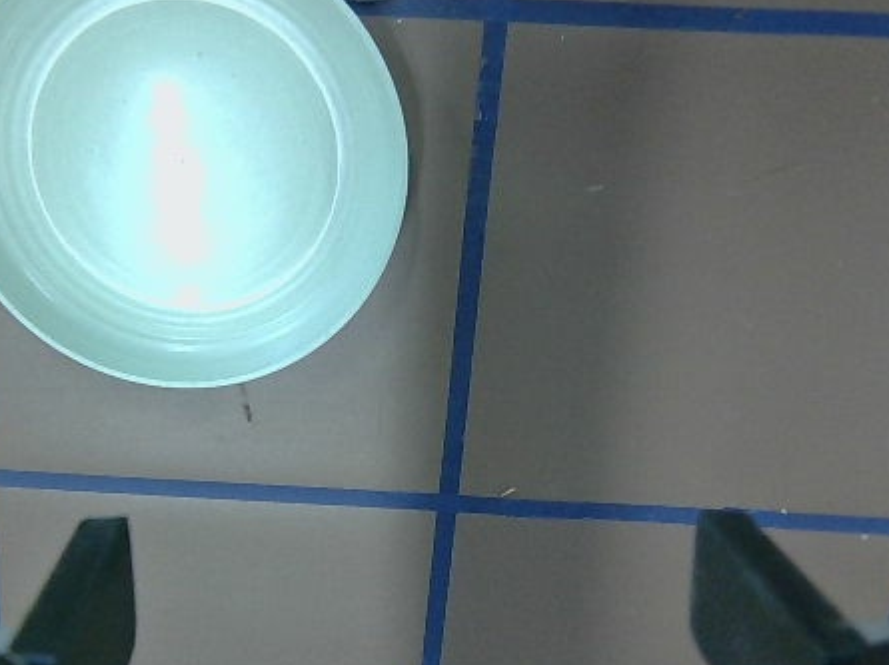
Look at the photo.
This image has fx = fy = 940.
- Given the gripper's current pointing direction, how far ahead of the fingertips is the pale mint-green plate seen at (174,142) in centimetres? No need to be exact. Digits only.
= 26
- So is the pale mint-green plate seen at (174,142) left of the fingers, or right of them?
= left
